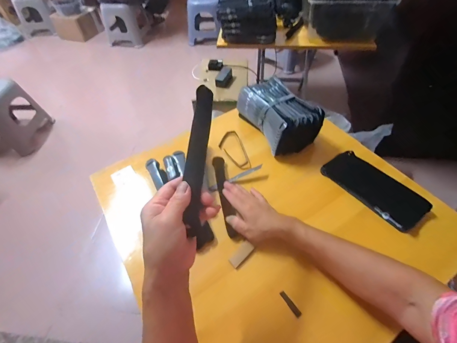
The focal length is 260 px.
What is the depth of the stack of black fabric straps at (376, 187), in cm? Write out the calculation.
Edges: (332, 158), (419, 222)
Actual size ≈ 22.9 cm
Size in the image = √((419 − 332)² + (222 − 158)²) = 108 px
Distance from the camera = focal length × actual size / size in the image = 260 × 22.9 / 108 = 55.1 cm
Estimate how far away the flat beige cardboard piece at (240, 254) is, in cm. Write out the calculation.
Edges: (250, 243), (232, 266)
Actual size ≈ 5.4 cm
Size in the image = √((250 − 232)² + (266 − 243)²) = 29 px
Distance from the camera = focal length × actual size / size in the image = 260 × 5.4 / 29 = 48.4 cm
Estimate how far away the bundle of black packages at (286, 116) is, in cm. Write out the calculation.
Edges: (245, 86), (300, 151)
Actual size ≈ 21.3 cm
Size in the image = √((300 − 245)² + (151 − 86)²) = 85 px
Distance from the camera = focal length × actual size / size in the image = 260 × 21.3 / 85 = 65.2 cm
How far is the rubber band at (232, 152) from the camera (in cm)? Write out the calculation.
Edges: (223, 136), (251, 165)
Actual size ≈ 10.2 cm
Size in the image = √((251 − 223)² + (165 − 136)²) = 40 px
Distance from the camera = focal length × actual size / size in the image = 260 × 10.2 / 40 = 66.3 cm
